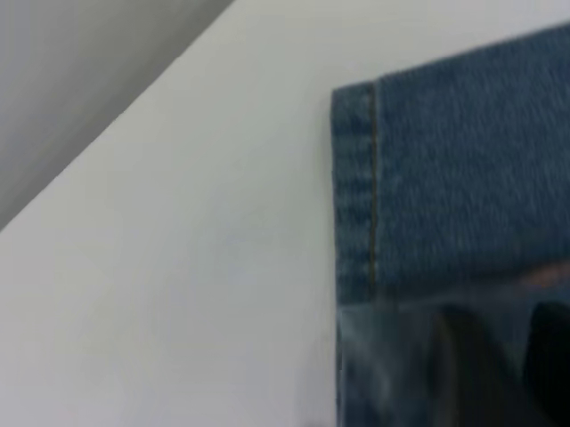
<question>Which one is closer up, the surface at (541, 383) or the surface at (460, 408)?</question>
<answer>The surface at (460, 408).</answer>
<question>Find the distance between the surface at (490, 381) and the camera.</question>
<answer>0.094 m.</answer>
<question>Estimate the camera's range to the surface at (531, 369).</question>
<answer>0.114 m.</answer>
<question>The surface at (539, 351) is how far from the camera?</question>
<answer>0.112 m.</answer>
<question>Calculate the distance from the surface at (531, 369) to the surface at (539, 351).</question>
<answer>0.005 m.</answer>
